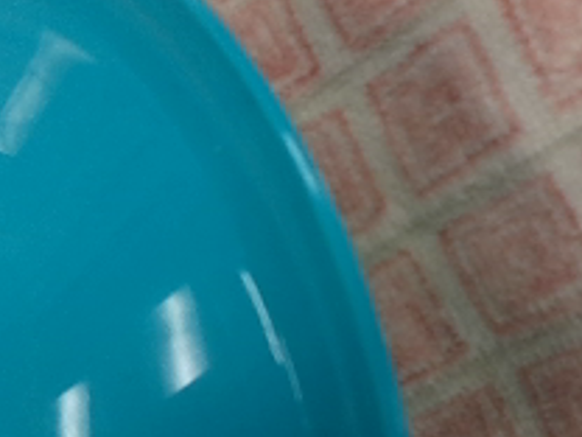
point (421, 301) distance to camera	11.9 cm
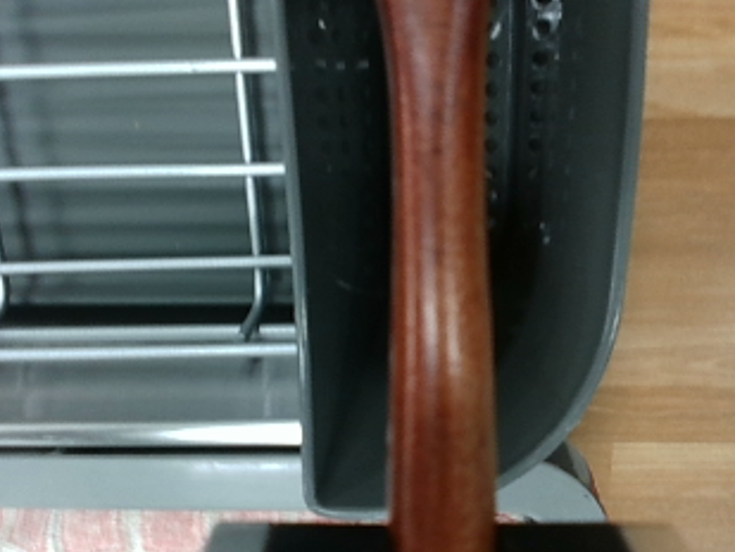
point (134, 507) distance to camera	18.3 cm
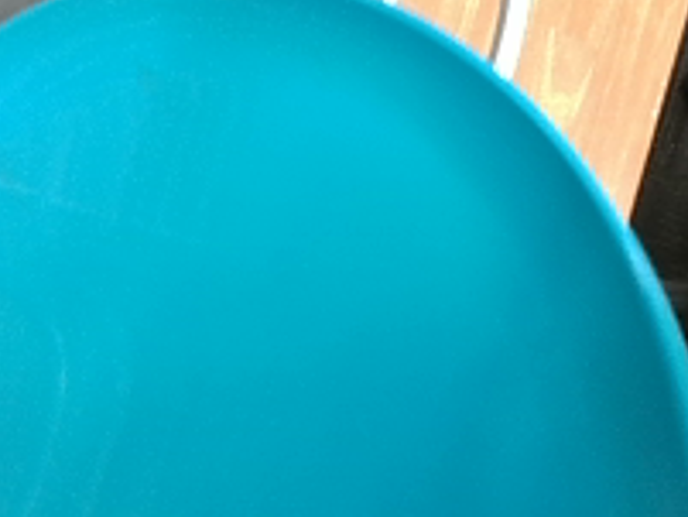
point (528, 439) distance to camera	13.6 cm
